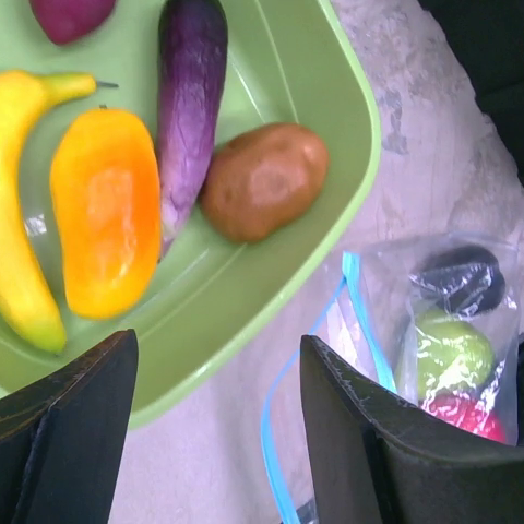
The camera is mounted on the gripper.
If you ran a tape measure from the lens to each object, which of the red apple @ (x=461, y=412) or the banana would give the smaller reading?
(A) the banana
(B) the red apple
A
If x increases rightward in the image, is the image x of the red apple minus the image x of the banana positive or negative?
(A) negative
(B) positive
B
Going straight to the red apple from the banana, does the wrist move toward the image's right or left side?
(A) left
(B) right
B
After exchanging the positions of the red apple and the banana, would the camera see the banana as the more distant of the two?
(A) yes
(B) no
A
